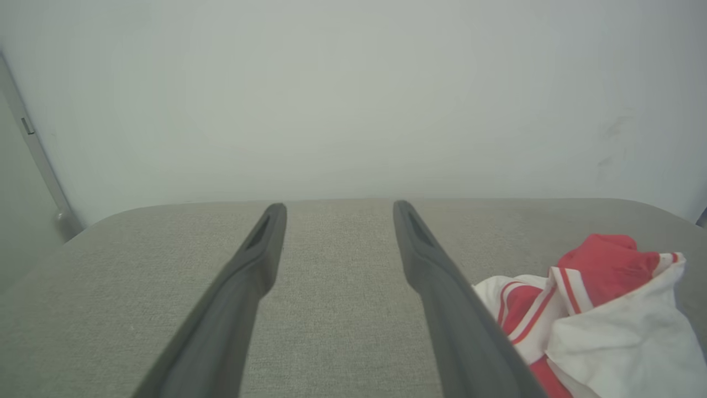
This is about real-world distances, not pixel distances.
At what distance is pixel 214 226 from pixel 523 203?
0.539m

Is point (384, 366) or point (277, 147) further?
point (277, 147)

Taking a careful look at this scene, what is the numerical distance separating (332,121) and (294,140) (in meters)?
0.098

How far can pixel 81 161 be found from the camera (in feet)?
1.953

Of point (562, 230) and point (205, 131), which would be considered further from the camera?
point (205, 131)

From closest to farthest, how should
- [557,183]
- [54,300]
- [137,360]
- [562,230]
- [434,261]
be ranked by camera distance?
[434,261] < [137,360] < [54,300] < [562,230] < [557,183]

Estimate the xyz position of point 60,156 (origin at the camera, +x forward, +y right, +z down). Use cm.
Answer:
(58.5, -66.1, -7.7)

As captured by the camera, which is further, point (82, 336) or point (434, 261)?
point (82, 336)

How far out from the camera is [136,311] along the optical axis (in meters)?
0.259

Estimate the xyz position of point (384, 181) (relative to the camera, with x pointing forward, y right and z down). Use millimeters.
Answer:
(676, 85, -23)

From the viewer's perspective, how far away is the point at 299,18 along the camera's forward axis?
0.511 metres

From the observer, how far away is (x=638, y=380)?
0.477 ft

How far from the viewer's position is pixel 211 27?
1.653ft

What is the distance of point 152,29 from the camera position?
49.5 cm

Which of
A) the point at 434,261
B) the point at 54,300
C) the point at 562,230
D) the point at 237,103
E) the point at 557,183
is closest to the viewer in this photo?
the point at 434,261

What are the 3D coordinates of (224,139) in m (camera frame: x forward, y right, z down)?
(0.600, -0.280, -0.115)

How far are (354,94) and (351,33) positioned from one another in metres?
0.116

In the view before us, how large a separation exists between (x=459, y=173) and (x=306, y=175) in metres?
0.385

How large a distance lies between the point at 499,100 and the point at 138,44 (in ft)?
2.498

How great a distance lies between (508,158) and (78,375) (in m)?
0.815

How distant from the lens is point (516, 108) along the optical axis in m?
0.620

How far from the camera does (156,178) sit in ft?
2.063

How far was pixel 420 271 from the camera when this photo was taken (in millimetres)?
79
